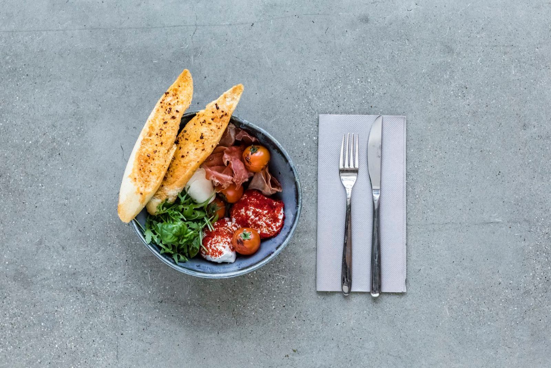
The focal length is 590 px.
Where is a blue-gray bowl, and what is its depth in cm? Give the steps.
Pixel: (267, 245)
Edge pixels: (196, 275), (290, 159)
Size in the image = √((290 − 196)² + (275 − 159)²) = 149 px
True size ≈ 16.8 cm
Depth = focal length × true size ÷ size in the image = 590 × 16.8 ÷ 149 = 66.5 cm
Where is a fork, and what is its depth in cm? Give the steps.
Pixel: (347, 184)
Edge pixels: (346, 294), (349, 133)
Size in the image = √((349 − 346)² + (294 − 133)²) = 161 px
True size ≈ 19.3 cm
Depth = focal length × true size ÷ size in the image = 590 × 19.3 ÷ 161 = 70.7 cm
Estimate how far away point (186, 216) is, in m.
0.653
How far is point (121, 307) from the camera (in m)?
0.731
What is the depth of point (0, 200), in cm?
73.7
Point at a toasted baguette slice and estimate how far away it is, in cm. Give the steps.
Pixel: (154, 148)
Edge pixels: (123, 220), (188, 70)
Size in the image = √((188 − 123)² + (220 − 70)²) = 163 px
True size ≈ 17.5 cm
Depth = focal length × true size ÷ size in the image = 590 × 17.5 ÷ 163 = 63.3 cm
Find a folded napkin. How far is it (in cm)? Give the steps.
Pixel: (361, 204)
Edge pixels: (359, 115), (361, 290)
Size in the image = √((361 − 359)² + (290 − 115)²) = 175 px
True size ≈ 21.3 cm
Depth = focal length × true size ÷ size in the image = 590 × 21.3 ÷ 175 = 71.8 cm
